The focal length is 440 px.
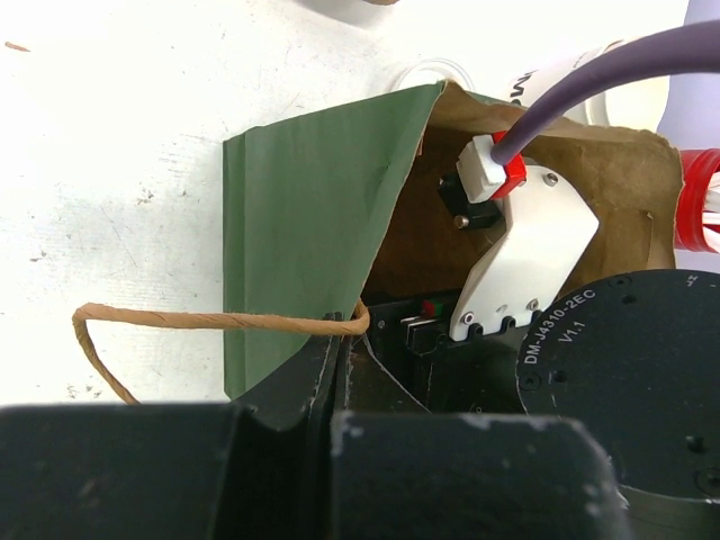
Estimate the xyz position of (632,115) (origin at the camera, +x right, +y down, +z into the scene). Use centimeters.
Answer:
(23.6, -13.7, 37.5)

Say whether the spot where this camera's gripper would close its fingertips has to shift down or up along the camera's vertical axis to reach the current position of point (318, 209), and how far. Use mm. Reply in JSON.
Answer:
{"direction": "up", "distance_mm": 43}

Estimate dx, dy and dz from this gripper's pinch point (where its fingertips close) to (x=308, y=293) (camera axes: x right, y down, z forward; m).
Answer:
(-0.015, -0.010, 0.034)

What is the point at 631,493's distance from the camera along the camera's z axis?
0.288ft

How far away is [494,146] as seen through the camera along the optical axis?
154 millimetres

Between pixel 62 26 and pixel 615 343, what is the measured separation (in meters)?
0.350

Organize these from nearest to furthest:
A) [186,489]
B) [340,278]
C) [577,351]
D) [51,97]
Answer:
[186,489] < [577,351] < [340,278] < [51,97]

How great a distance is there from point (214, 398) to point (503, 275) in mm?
288

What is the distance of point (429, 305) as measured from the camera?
18.6 centimetres

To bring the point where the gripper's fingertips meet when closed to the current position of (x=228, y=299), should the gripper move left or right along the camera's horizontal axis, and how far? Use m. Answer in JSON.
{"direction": "left", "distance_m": 0.095}

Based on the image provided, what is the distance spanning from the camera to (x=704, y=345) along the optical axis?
3.99 inches

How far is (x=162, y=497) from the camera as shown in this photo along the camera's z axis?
1.15 inches

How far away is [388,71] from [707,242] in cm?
34.9

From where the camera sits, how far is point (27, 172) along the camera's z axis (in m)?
0.284

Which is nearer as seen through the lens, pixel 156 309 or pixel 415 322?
pixel 415 322

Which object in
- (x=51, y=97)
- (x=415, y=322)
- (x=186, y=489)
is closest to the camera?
(x=186, y=489)

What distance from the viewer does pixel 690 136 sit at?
1.984ft

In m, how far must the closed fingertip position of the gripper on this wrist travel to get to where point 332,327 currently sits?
0.023

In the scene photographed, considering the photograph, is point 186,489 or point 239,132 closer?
point 186,489

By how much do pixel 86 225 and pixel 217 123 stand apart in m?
0.119

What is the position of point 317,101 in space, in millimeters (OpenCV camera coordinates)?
(-33, -144, 368)

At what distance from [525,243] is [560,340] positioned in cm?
6.3

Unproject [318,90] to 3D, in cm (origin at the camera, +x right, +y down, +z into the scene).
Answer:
(-3.2, -15.3, 36.6)

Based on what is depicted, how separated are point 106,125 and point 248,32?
0.408ft

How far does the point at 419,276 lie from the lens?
312mm

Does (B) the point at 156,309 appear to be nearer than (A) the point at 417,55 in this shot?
Yes

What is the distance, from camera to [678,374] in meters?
0.100
